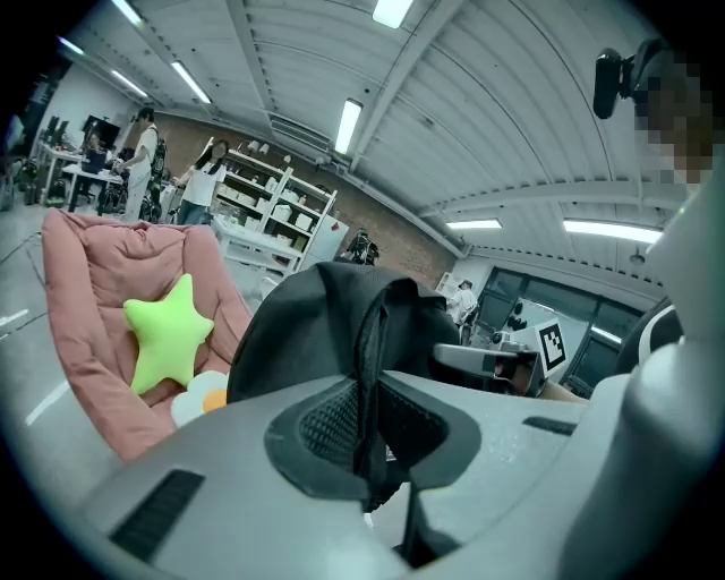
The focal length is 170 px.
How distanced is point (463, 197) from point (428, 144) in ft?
4.189

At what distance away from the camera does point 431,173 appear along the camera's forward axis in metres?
2.569

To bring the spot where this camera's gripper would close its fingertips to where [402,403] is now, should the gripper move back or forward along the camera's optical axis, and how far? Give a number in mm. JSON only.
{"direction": "back", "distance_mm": 30}

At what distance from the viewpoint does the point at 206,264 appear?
1.758 ft

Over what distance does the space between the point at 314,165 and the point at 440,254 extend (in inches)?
159.53

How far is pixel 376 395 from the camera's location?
99mm

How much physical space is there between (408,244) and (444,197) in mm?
1570

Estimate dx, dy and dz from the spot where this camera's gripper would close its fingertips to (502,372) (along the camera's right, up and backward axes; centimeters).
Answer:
(15.1, -4.2, -4.4)

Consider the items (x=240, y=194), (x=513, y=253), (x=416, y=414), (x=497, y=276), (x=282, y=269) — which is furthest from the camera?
(x=497, y=276)

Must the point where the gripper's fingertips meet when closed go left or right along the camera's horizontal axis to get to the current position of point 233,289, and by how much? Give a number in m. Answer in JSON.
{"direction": "left", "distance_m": 0.564}

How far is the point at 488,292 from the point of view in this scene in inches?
154.25

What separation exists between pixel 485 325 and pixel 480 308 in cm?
52.7

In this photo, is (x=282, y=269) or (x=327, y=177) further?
(x=327, y=177)

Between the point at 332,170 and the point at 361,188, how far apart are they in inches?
30.63

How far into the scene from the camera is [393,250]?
4360 mm

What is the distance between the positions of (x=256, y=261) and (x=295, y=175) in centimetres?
280.9

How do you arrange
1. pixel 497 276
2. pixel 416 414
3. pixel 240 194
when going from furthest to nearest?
pixel 497 276
pixel 240 194
pixel 416 414

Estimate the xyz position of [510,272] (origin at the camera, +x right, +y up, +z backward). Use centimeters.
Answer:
(366.4, 43.2, -352.6)

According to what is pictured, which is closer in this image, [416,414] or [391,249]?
[416,414]

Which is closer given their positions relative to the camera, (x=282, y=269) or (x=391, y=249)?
(x=282, y=269)

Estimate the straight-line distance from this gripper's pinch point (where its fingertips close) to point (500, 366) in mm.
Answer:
159

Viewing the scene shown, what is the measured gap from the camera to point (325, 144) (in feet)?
8.747

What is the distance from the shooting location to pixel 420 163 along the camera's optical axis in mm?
2440

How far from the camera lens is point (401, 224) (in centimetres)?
422.2

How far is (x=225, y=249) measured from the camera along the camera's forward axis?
1114mm

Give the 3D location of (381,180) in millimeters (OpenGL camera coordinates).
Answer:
(390, 2549, -3590)

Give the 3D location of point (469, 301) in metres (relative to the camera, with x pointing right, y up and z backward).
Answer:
(2.134, -0.251, -3.154)
